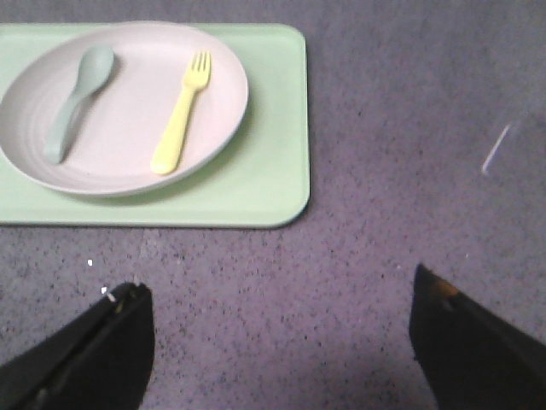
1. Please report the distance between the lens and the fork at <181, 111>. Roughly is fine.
~40 centimetres
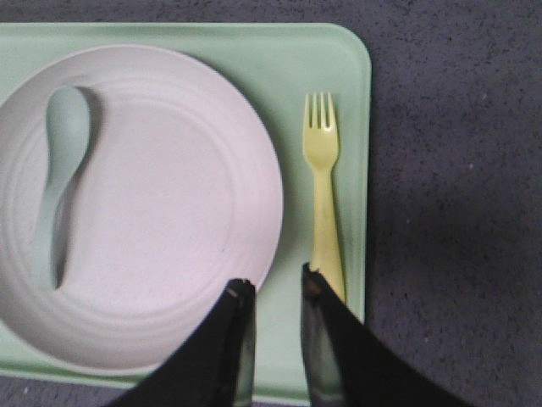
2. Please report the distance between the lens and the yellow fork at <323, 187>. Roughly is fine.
~29 centimetres
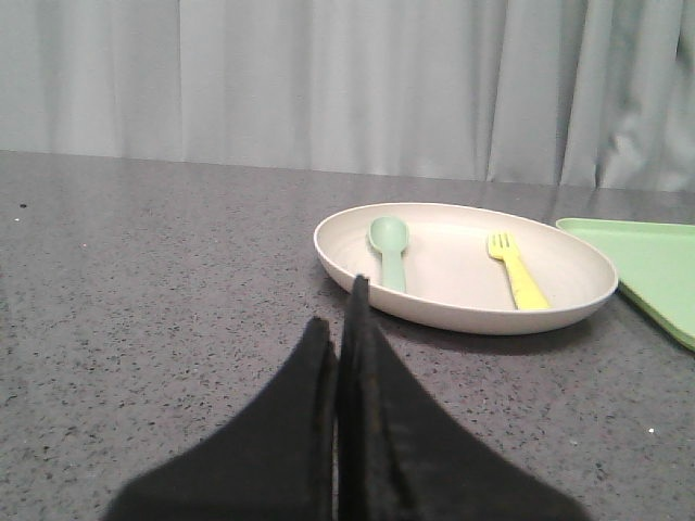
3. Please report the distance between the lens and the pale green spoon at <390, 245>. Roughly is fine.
~45 centimetres
